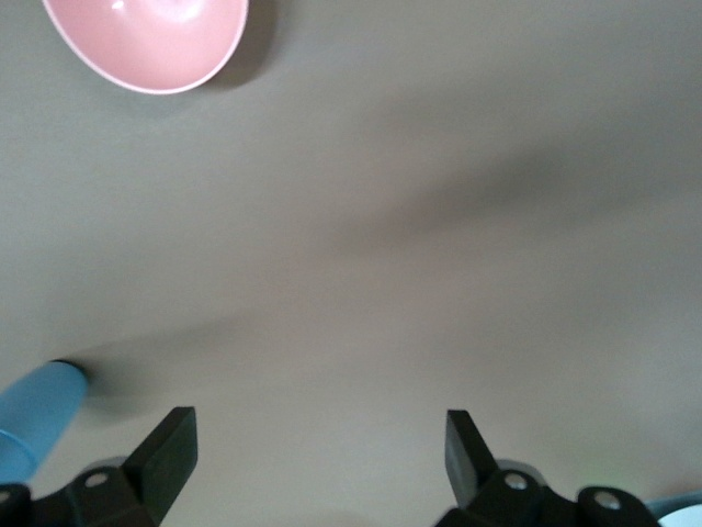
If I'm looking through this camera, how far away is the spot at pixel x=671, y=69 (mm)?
340 mm
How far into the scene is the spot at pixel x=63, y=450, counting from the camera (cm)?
51.9 cm
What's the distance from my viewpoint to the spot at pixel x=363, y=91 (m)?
0.347 m
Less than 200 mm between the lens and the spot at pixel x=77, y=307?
nope
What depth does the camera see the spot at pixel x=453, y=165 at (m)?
0.372 m
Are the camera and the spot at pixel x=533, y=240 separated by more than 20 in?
nope
